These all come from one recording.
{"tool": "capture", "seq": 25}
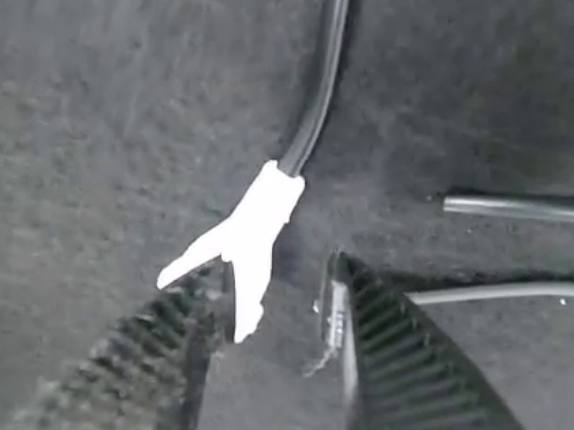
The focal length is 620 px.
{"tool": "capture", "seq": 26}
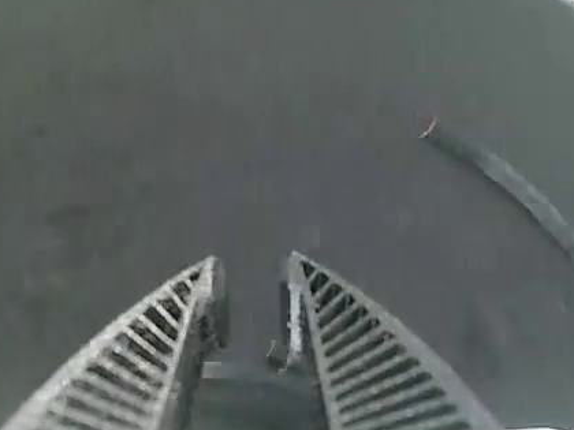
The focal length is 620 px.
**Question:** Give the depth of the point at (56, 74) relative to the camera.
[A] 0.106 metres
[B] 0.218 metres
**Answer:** B

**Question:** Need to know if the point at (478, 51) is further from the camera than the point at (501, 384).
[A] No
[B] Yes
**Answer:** B

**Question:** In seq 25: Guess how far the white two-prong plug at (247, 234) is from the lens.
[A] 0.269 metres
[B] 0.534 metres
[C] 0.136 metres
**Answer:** C

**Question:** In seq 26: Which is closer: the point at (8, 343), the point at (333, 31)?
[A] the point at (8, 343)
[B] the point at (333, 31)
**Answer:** A

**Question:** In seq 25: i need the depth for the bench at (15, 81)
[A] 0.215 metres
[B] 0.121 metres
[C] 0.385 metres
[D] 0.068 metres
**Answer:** B

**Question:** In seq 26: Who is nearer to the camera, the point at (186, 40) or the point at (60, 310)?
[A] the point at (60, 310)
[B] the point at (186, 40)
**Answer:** A

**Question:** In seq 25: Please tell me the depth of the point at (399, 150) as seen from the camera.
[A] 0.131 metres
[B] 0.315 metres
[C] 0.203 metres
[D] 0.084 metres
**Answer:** A

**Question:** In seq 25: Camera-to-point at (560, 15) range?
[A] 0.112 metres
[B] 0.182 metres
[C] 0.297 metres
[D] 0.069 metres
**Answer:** A

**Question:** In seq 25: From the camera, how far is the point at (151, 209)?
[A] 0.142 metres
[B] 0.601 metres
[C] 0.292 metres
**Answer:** A

